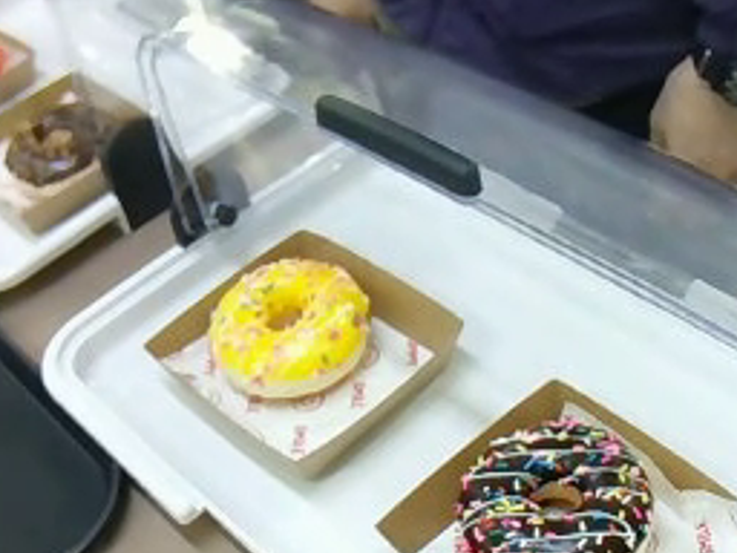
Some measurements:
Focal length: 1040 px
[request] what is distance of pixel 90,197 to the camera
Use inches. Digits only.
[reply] 29.6
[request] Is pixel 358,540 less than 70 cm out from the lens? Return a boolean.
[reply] True
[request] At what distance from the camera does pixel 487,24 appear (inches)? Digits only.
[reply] 31.3
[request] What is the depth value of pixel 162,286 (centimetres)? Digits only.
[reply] 65.2
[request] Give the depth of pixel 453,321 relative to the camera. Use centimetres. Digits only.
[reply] 56.8
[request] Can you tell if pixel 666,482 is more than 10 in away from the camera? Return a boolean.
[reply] True
